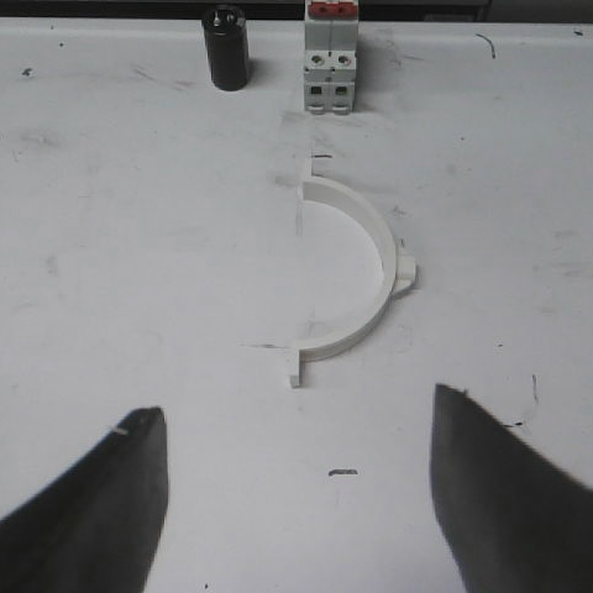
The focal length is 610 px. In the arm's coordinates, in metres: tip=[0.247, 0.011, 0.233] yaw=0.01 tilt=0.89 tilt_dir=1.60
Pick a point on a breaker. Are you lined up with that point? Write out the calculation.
Breaker: at (329, 21)
Spot straight below the gripper: (321, 569)
Error right in the picture ≈ 0.017 m
Error up in the picture ≈ 0.313 m
Picture right, in the arm's axes = (cos(yaw), sin(yaw)) = (cos(0.01), sin(0.01)) = (1.000, 0.010)
Picture up, in the arm's axes = (-sin(yaw), cos(yaw)) = (-0.010, 1.000)
Move = error right * picture right + error up * picture up = 0.017 * (1.000, 0.010) + 0.313 * (-0.010, 1.000) = (0.014, 0.313) m
Target = tip + move = (0.247, 0.011) + (0.014, 0.313) = (0.261, 0.324) m
Distance to move = sqrt(0.014^2 + 0.313^2) = 0.313 m
Lined up (within 0.02 m)? 0.313 >= 0.02, so no
